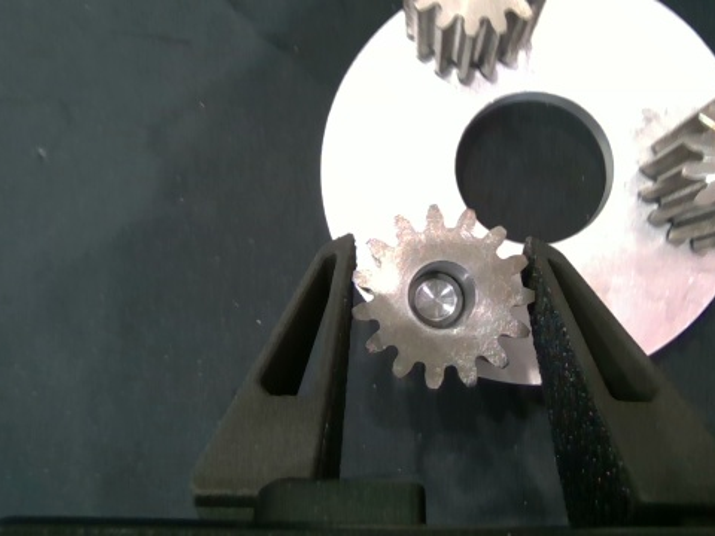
* **camera-to-point at (364, 151) distance:** 164 mm
* **sensor-to-point at (240, 152) distance:** 175 mm
* **the point at (341, 145) depth (from camera):** 165 mm
* **proximity winner the point at (478, 438) vs the point at (642, 416):** the point at (642, 416)
* **camera-to-point at (507, 155) distance:** 166 mm
* **the point at (291, 49) distance from viewpoint:** 177 mm
